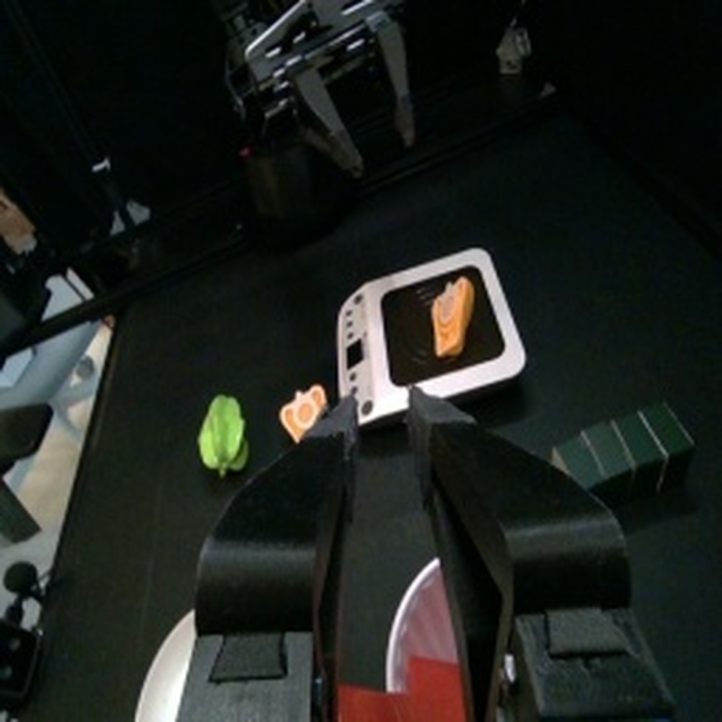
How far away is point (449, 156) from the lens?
2.176 ft

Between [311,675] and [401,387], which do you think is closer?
[311,675]

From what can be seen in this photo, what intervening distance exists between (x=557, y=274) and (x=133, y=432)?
1.649ft

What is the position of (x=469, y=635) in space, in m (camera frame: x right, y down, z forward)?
(0.025, 0.047, 0.101)

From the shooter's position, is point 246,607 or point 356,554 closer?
point 246,607

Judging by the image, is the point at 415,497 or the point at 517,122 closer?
the point at 415,497

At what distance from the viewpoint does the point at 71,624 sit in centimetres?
39.6

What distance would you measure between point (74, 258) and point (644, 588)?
96.3 centimetres

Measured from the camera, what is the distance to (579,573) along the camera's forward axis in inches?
2.78

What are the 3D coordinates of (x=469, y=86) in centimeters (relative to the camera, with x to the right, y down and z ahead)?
(19.1, -36.4, 77.2)

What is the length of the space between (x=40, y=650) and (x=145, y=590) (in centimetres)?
10.1

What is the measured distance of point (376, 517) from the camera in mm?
360

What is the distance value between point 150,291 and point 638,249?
0.686 meters

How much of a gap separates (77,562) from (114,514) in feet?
0.147

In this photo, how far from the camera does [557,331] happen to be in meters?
0.423

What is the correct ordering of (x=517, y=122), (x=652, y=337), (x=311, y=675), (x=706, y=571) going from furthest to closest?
1. (x=517, y=122)
2. (x=652, y=337)
3. (x=706, y=571)
4. (x=311, y=675)

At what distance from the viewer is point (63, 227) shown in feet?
2.767

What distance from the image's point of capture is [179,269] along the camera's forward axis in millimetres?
710

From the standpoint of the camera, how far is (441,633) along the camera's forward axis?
247 mm

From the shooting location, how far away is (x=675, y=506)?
0.305 metres

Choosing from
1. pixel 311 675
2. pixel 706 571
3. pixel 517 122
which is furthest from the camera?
pixel 517 122

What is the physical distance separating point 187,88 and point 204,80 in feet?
0.106

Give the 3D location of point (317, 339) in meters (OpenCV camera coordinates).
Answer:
(-0.051, -0.020, 0.523)
